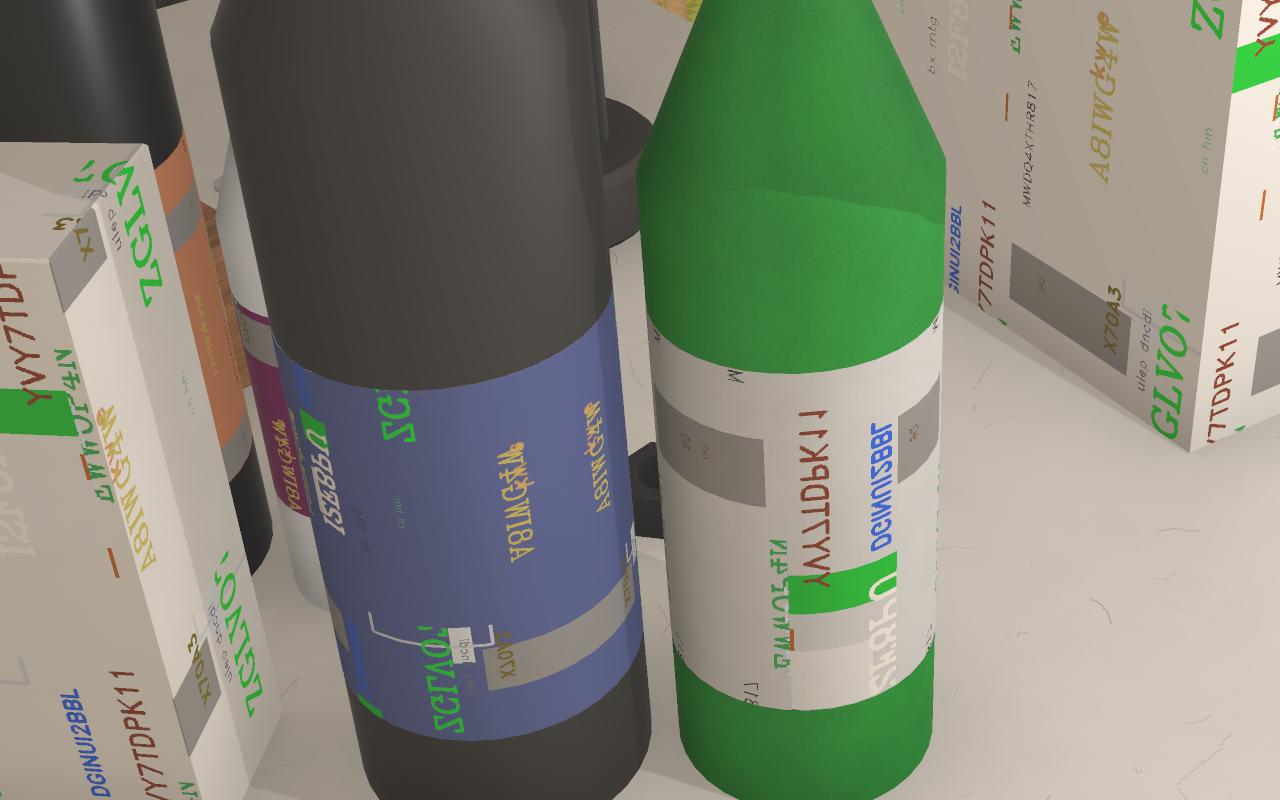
[request] What's the depth to point (611, 214)? Roughly is fine.
[reply] 80 centimetres.
[request] Which one is deeper in the image, point (373, 23) or point (657, 642)?
[reply] Point (657, 642).
[request] how far is point (671, 320) from point (657, 642) in real life
Roughly is fine.
[reply] 17 centimetres.
[request] Distance of point (274, 210) relative to point (373, 23)? Roughly is fine.
[reply] 6 centimetres.
